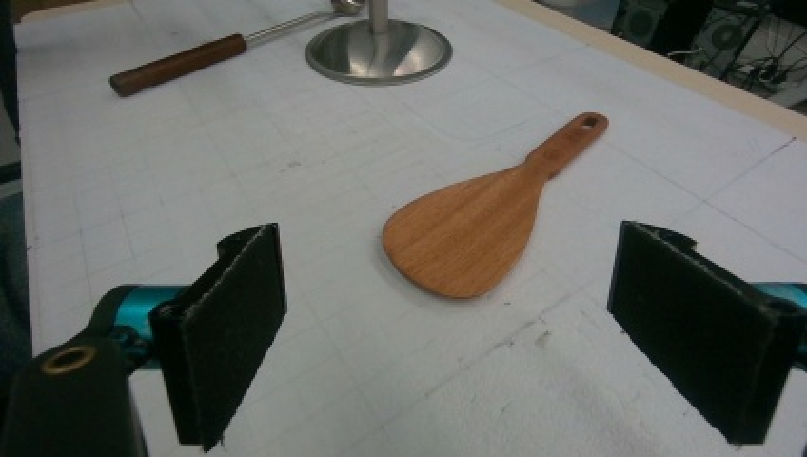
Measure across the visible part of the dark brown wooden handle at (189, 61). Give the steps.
Actual size ≈ 12.4 cm
Edges: (113, 88), (245, 42)
Apparent size = √((245 - 113)² + (88 - 42)²) = 140 px
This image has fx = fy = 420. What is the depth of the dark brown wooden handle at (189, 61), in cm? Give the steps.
Distance = focal length × actual size / apparent size = 420 × 12.4 / 140 = 37.2 cm
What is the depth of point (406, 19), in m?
0.472
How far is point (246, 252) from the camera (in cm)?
8.0
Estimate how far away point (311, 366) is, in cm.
19.4
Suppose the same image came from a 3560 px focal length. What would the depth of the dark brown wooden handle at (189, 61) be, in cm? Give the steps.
Distance = focal length × actual size / apparent size = 3560 × 12.4 / 140 = 315.3 cm
